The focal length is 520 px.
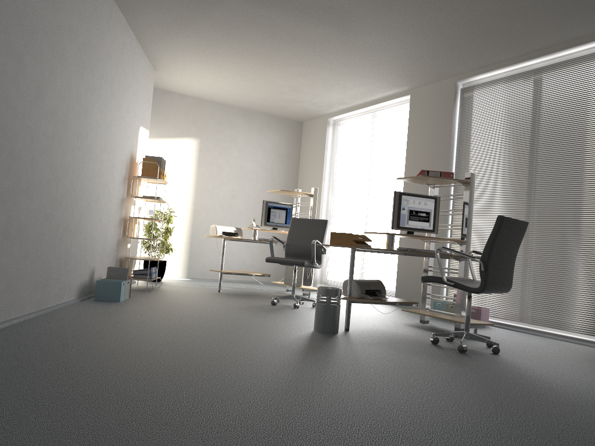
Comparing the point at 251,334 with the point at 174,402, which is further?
the point at 251,334

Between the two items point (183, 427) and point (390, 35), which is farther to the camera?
point (390, 35)

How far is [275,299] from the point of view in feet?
20.3

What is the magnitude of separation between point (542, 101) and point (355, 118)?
3398 mm

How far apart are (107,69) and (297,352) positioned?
138 inches

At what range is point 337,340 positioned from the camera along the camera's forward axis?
12.9 feet

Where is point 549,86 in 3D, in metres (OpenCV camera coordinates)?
(2.67, -1.45, 5.46)

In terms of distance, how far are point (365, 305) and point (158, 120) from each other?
170 inches

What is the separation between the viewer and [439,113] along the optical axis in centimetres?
666

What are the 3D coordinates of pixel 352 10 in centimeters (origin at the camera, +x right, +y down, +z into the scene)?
(53, -204, 495)

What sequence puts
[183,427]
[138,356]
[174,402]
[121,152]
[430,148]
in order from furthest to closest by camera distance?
[430,148] → [121,152] → [138,356] → [174,402] → [183,427]

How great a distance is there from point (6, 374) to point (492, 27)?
496 cm

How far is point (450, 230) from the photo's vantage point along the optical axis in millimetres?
6446

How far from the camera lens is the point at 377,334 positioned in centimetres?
439

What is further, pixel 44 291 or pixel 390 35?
pixel 390 35

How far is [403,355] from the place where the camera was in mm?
3565

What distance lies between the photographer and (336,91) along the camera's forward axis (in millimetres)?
7511

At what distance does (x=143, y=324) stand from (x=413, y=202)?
2.75 m

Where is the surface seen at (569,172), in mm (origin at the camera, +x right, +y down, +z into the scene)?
(2732, -504, 5172)

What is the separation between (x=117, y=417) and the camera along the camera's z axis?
1.91m

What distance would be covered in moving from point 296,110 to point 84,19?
4721mm

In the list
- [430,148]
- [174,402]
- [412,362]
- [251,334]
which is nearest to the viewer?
[174,402]

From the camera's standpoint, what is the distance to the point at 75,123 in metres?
4.39
